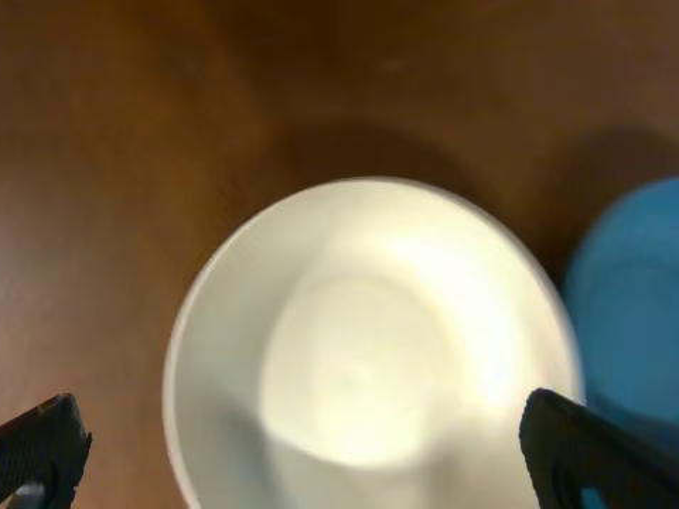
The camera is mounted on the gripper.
**Please tell me the depth of pixel 17,48 as seen from the camera. Use cm. Leave out the unit.**
25

**I want to know how far pixel 272,451 is from the camera. Use cm. Leave out the unit.**
24

**Please determine how far apart pixel 422,327 and pixel 17,48 are. Use cm. Leave out the unit.**
29

**How far back from the lens is pixel 422,327, in cm? Leave out the unit.**
28

**What's the as-the-crow-flies distance from pixel 265,266 to pixel 221,455, in cm? Leave out the unit.**
10

**What distance separates pixel 292,358 from the camera, in cm? Leave out the unit.**
25

**Measure how far pixel 272,451 and pixel 285,31 are from each other. Use cm. Leave out the unit.**
26

**How far away from the viewer does pixel 265,266 sit, in cm? Leave out the unit.**
24

